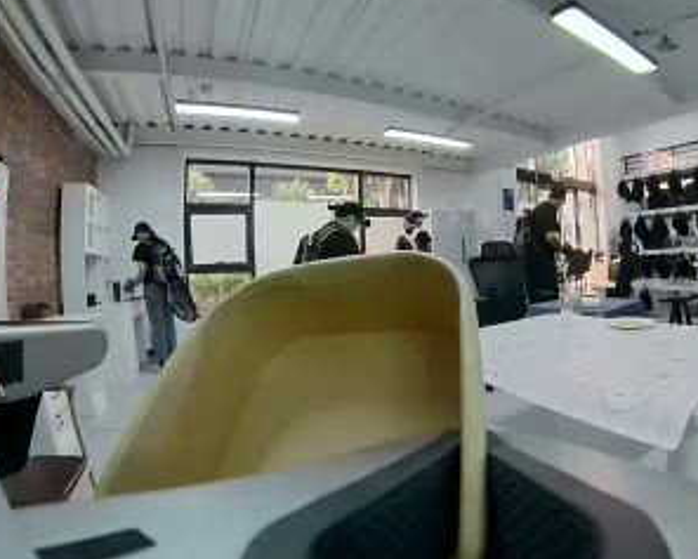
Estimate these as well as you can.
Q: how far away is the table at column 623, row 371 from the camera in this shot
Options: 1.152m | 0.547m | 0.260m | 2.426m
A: 0.547m
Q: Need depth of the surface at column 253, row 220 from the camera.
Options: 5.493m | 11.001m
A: 5.493m
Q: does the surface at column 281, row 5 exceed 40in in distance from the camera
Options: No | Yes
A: Yes
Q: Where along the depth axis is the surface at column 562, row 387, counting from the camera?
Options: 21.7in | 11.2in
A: 21.7in
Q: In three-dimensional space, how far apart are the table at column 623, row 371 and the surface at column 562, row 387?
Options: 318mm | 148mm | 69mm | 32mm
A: 148mm
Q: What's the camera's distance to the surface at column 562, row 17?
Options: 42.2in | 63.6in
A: 63.6in
